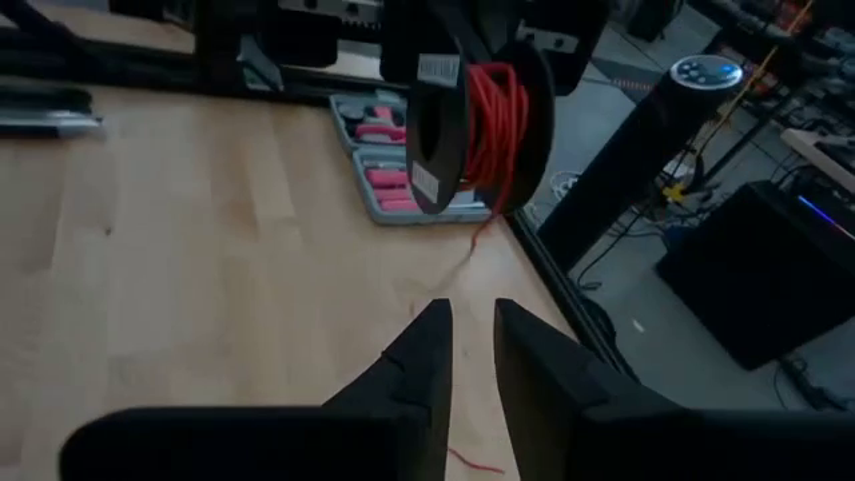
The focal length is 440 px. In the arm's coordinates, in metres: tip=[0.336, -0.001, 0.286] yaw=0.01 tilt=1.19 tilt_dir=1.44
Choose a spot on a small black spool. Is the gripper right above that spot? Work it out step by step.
Small black spool: at (477, 120)
Going straight down, the gripper lands: below the picture
Offset right in the picture ≈ 0.000 m
Offset up in the picture ≈ 0.070 m
Picture right, in the arm's axes = (cos(yaw), sin(yaw)) = (cos(0.01), sin(0.01)) = (1.000, 0.010)
Picture up, in the arm's axes = (-sin(yaw), cos(yaw)) = (-0.010, 1.000)
Move = offset right · picture right + offset up · picture up = 0.000 · (1.000, 0.010) + 0.070 · (-0.010, 1.000) = (-0.001, 0.070) m
New position = tip + move = (0.336, -0.001) + (-0.001, 0.070) = (0.335, 0.069) m
Distance to move = √((-0.001)² + 0.070²) = 0.070 m
Lined up (within 0.02 m)? 0.070 ≥ 0.02, so no
